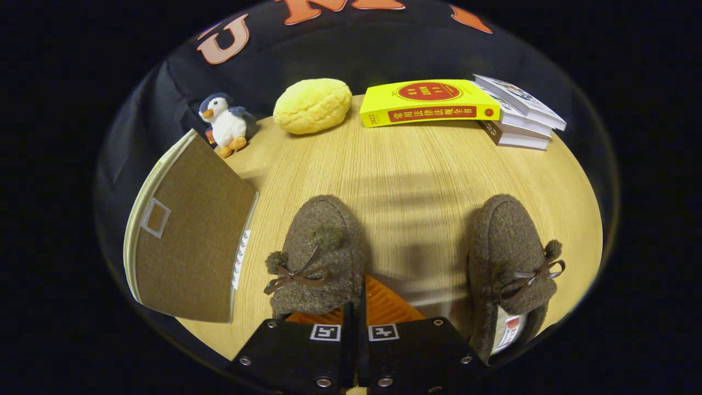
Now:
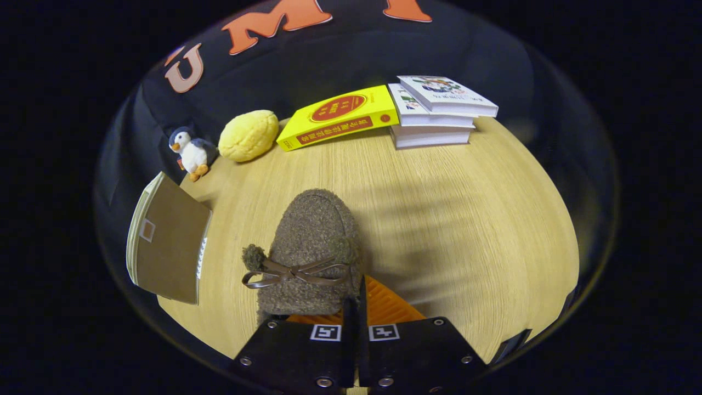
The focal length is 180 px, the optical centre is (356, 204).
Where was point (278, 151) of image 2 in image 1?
[355, 126]
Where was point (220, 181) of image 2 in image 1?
[267, 157]
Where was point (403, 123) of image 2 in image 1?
[503, 120]
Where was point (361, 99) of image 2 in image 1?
[453, 88]
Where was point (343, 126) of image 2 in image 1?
[447, 110]
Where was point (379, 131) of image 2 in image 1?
[475, 124]
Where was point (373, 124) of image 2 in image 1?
[476, 115]
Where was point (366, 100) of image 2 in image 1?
[461, 91]
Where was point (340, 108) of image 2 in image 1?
[434, 92]
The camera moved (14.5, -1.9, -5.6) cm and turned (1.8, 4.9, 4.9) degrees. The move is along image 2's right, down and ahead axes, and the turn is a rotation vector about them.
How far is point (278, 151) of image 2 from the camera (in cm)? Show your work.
Same point in image 1: (355, 126)
Lens distortion: too large to triangulate
Depth by eye ≈ 39.4 cm
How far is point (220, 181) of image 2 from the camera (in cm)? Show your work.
Same point in image 1: (267, 157)
Lens distortion: too large to triangulate
Depth by eye ≈ 40.2 cm
